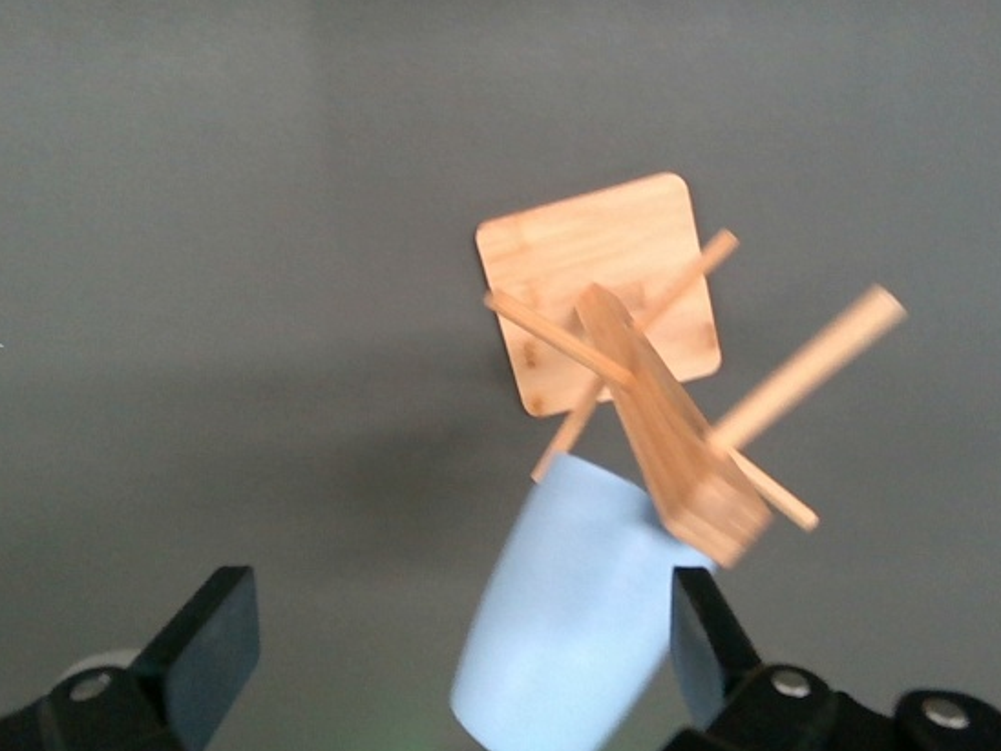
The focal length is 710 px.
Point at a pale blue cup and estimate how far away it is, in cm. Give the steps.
Location: (570, 631)
Opposite edges: (489, 579), (654, 670)
Apparent span = sqrt((654 - 489)^2 + (670 - 579)^2) = 188 px
Real span ≈ 7.0 cm
Distance from the camera = focal length * real span / apparent span = 710 * 7.0 / 188 = 26.4 cm
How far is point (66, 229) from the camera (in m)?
0.54
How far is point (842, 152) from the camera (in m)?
0.53
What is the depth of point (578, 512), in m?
0.26
